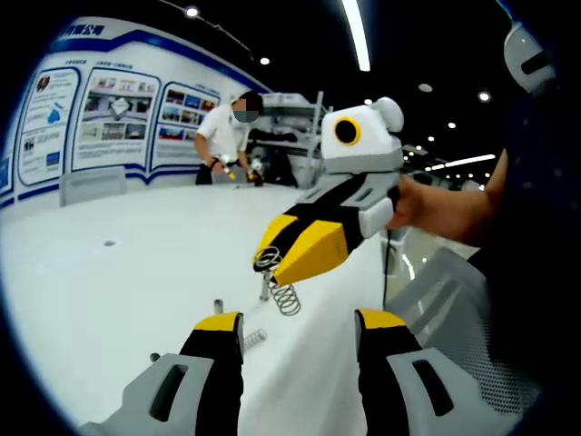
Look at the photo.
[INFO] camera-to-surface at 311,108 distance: 212.5 centimeters
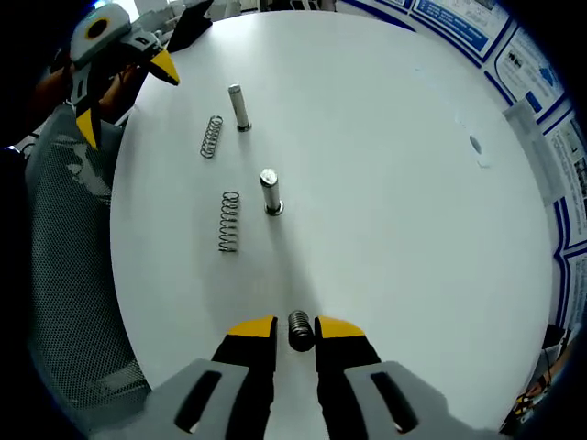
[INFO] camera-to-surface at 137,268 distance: 15.0 centimeters
